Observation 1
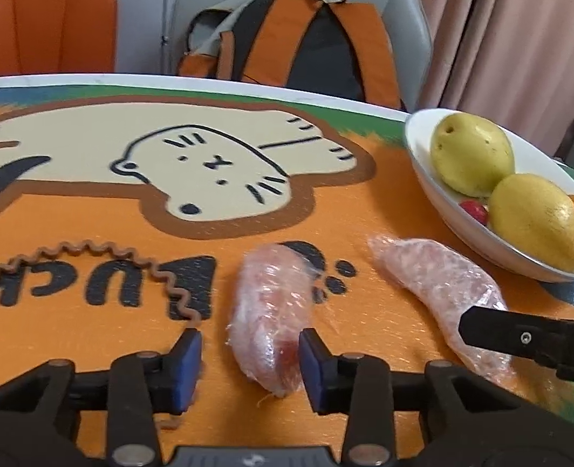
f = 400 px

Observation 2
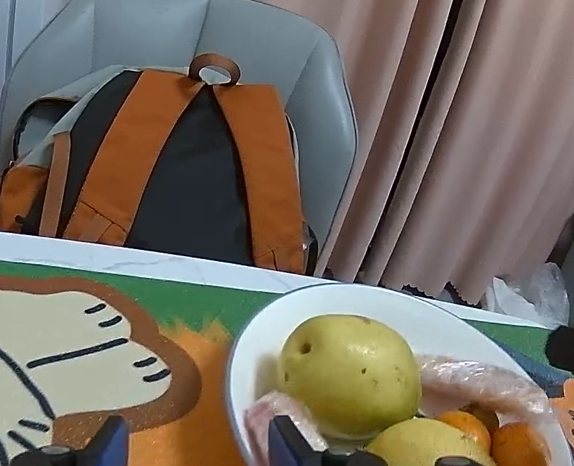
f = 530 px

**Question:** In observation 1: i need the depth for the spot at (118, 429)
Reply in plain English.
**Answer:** About 64 mm from the camera.

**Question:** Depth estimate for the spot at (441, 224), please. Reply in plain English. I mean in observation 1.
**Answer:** Its depth is about 279 mm.

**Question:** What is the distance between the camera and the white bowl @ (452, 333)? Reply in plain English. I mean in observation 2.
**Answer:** The camera is 328 mm from the white bowl @ (452, 333).

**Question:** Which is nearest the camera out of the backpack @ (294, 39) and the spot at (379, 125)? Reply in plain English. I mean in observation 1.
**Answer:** The spot at (379, 125), I think.

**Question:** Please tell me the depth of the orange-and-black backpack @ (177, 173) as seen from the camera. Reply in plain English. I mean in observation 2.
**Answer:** 567 mm, roughly.

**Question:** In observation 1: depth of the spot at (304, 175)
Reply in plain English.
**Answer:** I'd say 287 mm.

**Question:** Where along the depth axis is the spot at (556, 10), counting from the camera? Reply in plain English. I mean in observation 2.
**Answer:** Around 1367 mm.

